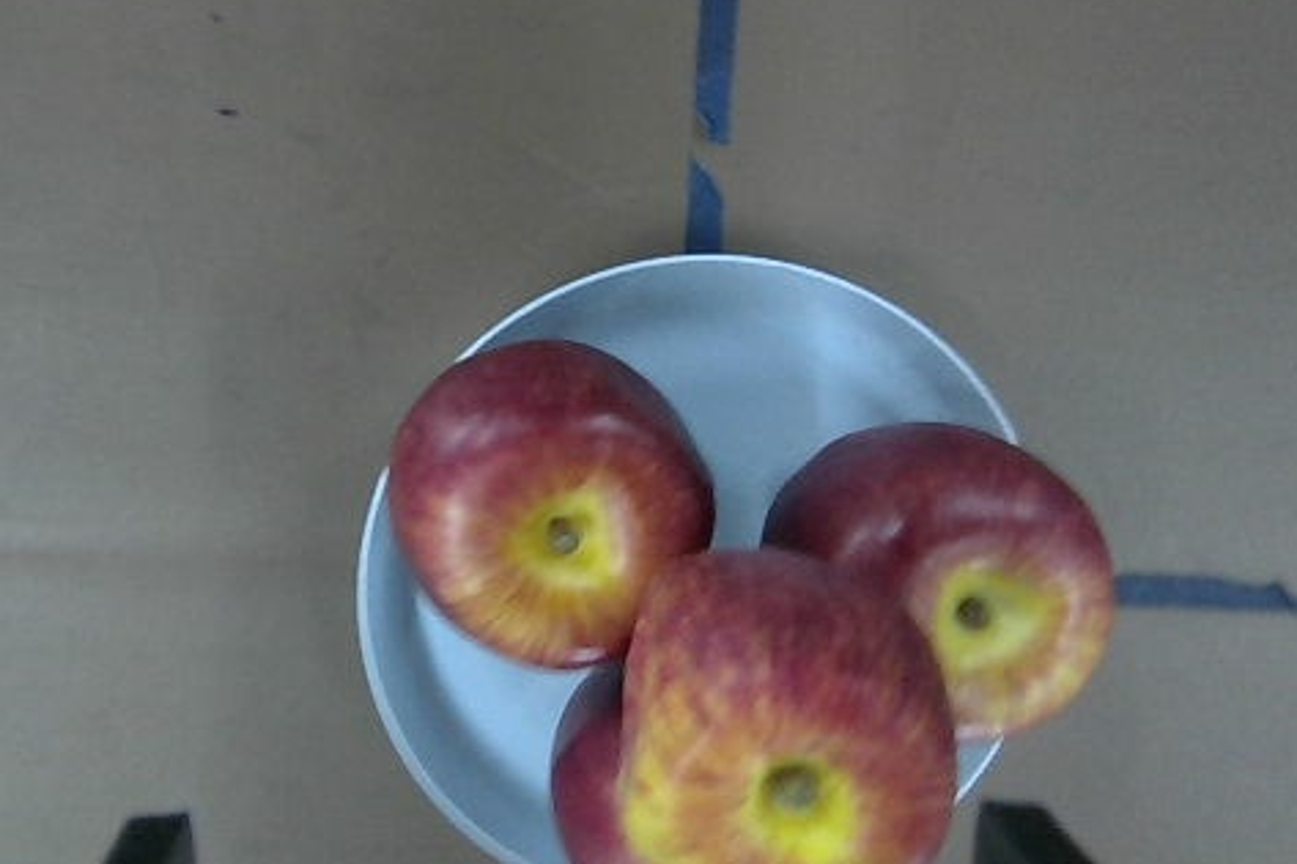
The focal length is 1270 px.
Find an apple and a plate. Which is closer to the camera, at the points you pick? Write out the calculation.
Apple: at (547, 475), depth ≈ 27.7 cm
Plate: at (780, 357), depth ≈ 34.1 cm
Depths: 27.7 < 34.1
Answer: apple
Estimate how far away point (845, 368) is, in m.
0.342
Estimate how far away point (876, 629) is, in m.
0.237
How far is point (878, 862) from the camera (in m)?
0.232
